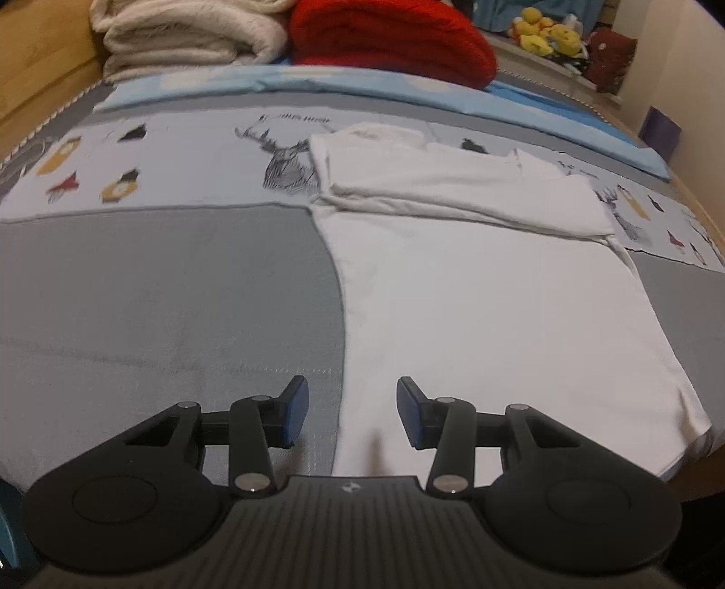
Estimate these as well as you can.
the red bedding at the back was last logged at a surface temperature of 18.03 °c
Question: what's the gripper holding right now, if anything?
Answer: nothing, it looks empty

Question: Let me know the depth of the red blanket at <389, 36>.
Answer: approx. 66.1 cm

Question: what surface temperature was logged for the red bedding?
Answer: it was logged at 18.03 °c.

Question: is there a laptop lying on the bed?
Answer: no, there isn't

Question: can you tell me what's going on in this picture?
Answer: a black two-fingered gripper reaches over a bed with a grey cover, where a partly folded white cloth is spread out, with rolled-up bedding and some yellow plush toys at the back.

Question: distance from camera to the spot at <489, 290>?
Answer: approx. 32.4 cm

Question: Where along the depth axis is the bed cover at <159, 294>, counting from the camera?
Answer: approx. 27.5 cm

Question: Nearer to camera: the point at <164, 362>, or the point at <590, 98>?
Answer: the point at <164, 362>

